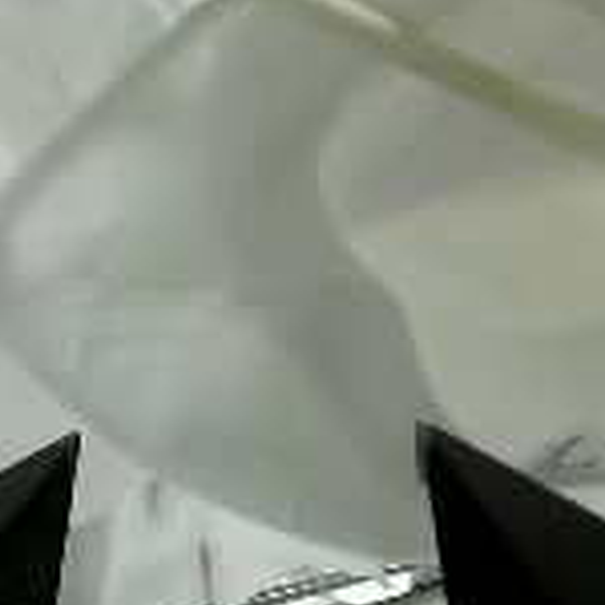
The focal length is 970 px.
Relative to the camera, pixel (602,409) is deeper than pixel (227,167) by 0.059 m.
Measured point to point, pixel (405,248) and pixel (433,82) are 0.062 m apart.
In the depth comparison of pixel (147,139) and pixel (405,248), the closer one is pixel (147,139).
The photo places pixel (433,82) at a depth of 0.363 m.
